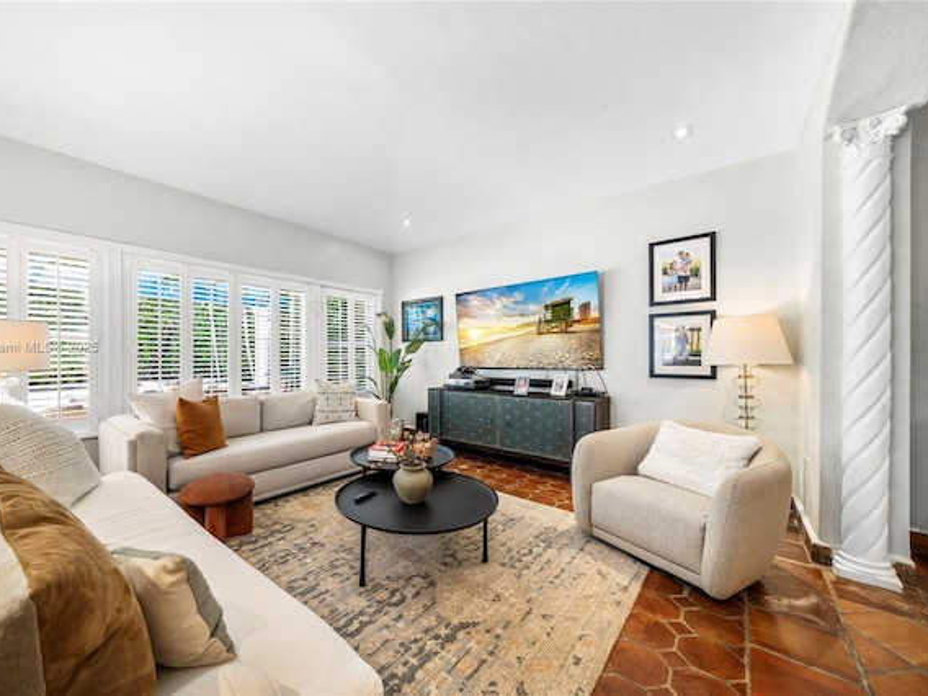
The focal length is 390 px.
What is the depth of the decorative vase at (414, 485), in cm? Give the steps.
Edge pixels: (413, 460), (413, 505)
Actual size ≈ 24.3 cm
Apparent size = 505 − 460 = 45 px
Distance from the camera = focal length × actual size ÷ apparent size = 390 × 24.3 ÷ 45 = 210.6 cm
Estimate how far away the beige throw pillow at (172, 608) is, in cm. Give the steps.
Edge pixels: (111, 549), (233, 658)
Actual size ≈ 34.7 cm
Apparent size = √((233 − 111)² + (658 − 549)²) = 164 px
Distance from the camera = focal length × actual size ÷ apparent size = 390 × 34.7 ÷ 164 = 82.5 cm
